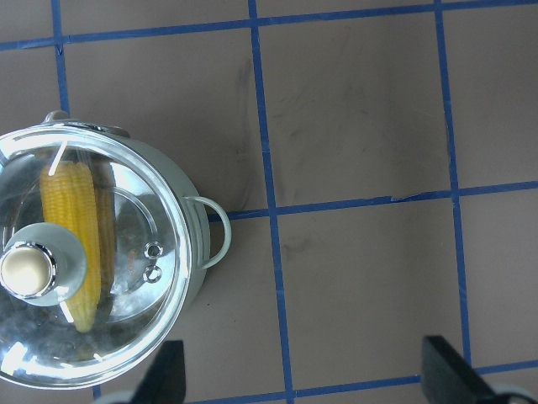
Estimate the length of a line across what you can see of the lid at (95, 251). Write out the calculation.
Real span ≈ 24.1 cm
Endpoints: (95, 132), (95, 384)
Span in the image = 384 − 132 = 252 px
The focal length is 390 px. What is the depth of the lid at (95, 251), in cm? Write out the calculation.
Distance = focal length × real span / span in the image = 390 × 24.1 / 252 = 37.3 cm
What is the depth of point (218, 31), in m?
0.493
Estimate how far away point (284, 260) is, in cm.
50.7
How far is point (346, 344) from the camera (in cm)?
51.4
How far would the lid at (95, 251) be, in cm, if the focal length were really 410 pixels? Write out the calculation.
Distance = focal length × real span / span in the image = 410 × 24.1 / 252 = 39.2 cm
